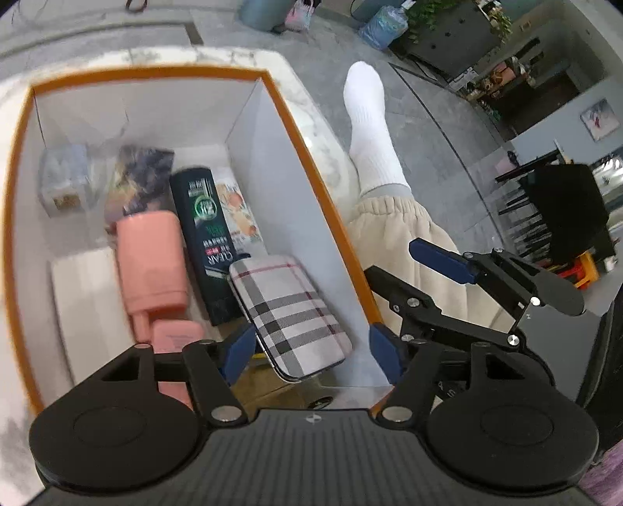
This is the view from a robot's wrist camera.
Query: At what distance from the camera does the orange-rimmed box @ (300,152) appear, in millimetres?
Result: 221mm.
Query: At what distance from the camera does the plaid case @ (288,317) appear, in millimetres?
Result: 195mm.
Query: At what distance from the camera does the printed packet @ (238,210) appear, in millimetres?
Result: 284mm.
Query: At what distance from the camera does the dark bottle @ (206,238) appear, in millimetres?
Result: 222mm.
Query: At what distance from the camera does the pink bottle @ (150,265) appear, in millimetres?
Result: 174mm.
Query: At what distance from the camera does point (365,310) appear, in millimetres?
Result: 202mm.
